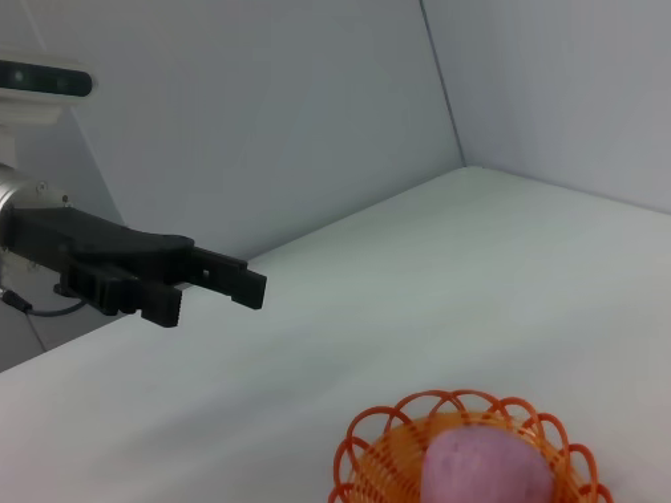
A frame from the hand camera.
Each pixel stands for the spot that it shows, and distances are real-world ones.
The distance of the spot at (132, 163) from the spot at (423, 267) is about 33cm.
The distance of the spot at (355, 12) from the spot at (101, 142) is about 32cm.
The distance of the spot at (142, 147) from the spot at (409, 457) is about 52cm.
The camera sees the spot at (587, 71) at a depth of 72cm.
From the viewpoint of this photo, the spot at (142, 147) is 86cm away.
